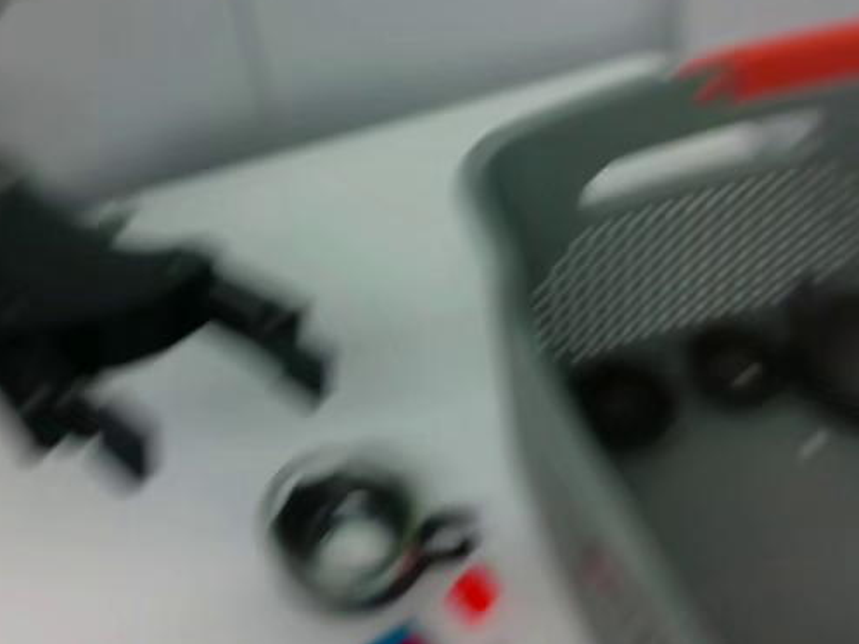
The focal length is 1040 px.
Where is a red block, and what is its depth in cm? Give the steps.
Position in the image: (469, 593)
Opposite edges: (457, 611), (491, 577)
Apparent span = √((491 − 457)² + (611 − 577)²) = 48 px
True span ≈ 2.3 cm
Distance = focal length × true span / apparent span = 1040 × 2.3 / 48 = 49.8 cm
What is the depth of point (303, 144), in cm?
79.0
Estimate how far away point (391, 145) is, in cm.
73.6
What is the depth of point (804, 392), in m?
0.52
